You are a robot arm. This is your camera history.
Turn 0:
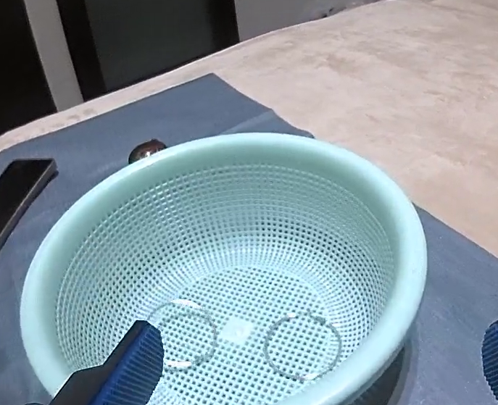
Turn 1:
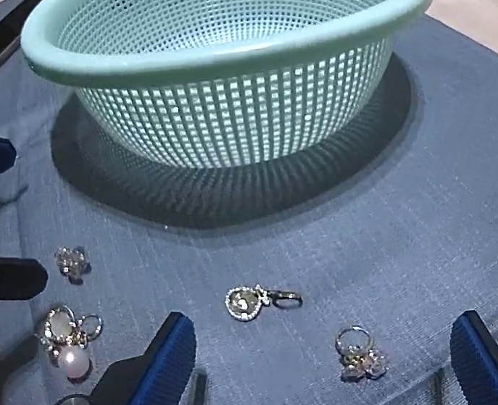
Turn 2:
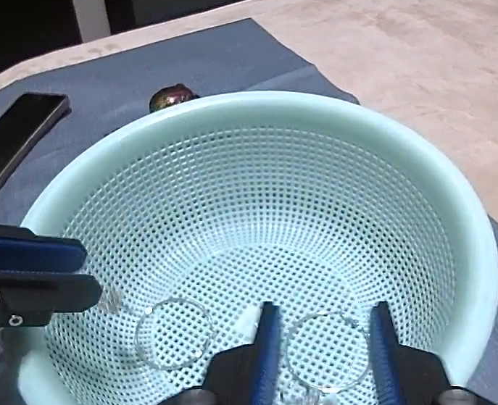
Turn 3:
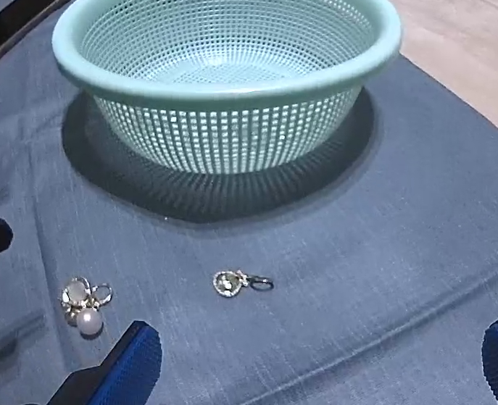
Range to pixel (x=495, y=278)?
8.0 in
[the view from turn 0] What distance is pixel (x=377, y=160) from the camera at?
14.9 in
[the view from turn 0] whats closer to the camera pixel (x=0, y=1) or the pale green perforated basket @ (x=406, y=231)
the pale green perforated basket @ (x=406, y=231)
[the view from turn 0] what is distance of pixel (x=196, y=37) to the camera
67.2 in
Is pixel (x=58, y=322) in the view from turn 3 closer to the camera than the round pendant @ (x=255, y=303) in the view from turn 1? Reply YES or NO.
NO
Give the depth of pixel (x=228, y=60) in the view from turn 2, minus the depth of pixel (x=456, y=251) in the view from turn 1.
11.7 in
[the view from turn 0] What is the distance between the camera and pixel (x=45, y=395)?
9.5 in
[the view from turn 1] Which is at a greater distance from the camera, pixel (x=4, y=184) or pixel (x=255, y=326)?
pixel (x=4, y=184)
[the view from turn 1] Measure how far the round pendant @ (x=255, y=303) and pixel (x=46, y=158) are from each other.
5.9 in
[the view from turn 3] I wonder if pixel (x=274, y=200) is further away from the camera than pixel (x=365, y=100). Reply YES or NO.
NO
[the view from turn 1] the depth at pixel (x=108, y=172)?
8.5 in
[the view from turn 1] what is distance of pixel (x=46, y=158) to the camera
9.2 in
